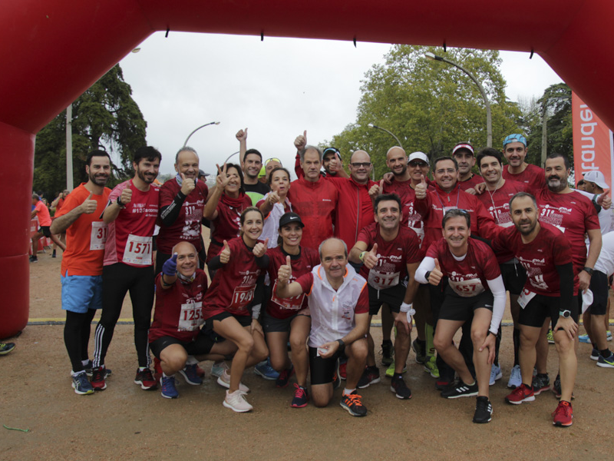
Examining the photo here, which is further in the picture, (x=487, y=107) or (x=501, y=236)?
(x=487, y=107)

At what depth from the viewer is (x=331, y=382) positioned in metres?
4.23

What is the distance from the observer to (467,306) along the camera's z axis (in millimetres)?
4221

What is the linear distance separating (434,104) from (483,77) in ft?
11.0

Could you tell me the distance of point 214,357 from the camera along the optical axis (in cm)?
467

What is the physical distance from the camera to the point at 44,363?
5.48 m

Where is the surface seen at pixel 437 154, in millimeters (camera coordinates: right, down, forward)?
(8373, -4902, 29915)

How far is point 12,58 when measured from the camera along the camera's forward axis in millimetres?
5125

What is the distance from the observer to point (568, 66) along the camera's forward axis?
524 centimetres

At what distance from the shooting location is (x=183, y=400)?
14.5 ft

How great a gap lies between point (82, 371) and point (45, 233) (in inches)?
393

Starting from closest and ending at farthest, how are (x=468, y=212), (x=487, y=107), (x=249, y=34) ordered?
1. (x=468, y=212)
2. (x=249, y=34)
3. (x=487, y=107)

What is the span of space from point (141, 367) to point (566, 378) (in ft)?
12.6

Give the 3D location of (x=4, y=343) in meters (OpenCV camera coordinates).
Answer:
(-3.61, 1.35, 6.06)

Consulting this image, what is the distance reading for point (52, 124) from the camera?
107 feet

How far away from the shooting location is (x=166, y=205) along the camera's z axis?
4.69 metres

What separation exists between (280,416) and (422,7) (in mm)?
4189

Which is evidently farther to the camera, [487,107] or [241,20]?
[487,107]

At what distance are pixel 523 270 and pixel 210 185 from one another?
3444 mm

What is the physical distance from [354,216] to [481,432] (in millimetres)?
2428

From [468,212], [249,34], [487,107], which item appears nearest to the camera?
[468,212]

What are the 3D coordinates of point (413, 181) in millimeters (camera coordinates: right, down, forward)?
(1141, -521, 5004)
